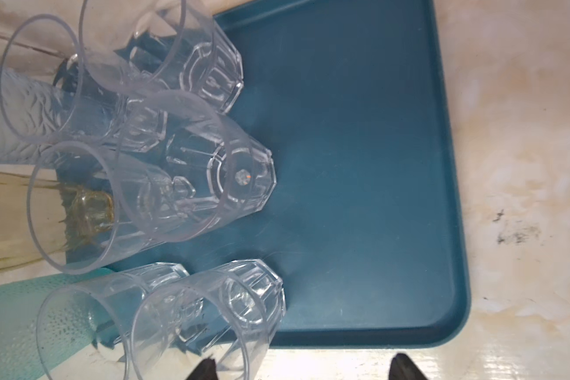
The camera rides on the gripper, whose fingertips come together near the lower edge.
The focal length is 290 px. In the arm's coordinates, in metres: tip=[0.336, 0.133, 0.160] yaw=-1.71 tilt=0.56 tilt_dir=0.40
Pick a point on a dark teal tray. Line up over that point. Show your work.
Dark teal tray: at (354, 230)
Spot straight below the gripper: (363, 278)
Error right in the image ≈ -0.007 m
Error up in the image ≈ 0.036 m
Image right, in the arm's axes = (cos(yaw), sin(yaw)) = (cos(-1.71), sin(-1.71)) = (-0.139, -0.990)
Image up, in the arm's axes = (-sin(yaw), cos(yaw)) = (0.990, -0.139)
Move = error right × image right + error up × image up = -0.007 × (-0.139, -0.990) + 0.036 × (0.990, -0.139) = (0.037, 0.002) m
New position = tip + move = (0.336, 0.133) + (0.037, 0.002) = (0.373, 0.135) m
Distance to move = √(0.037² + 0.002²) = 0.037 m
Lined up before the move (within 0.02 m)? 0.037 ≥ 0.02, so no
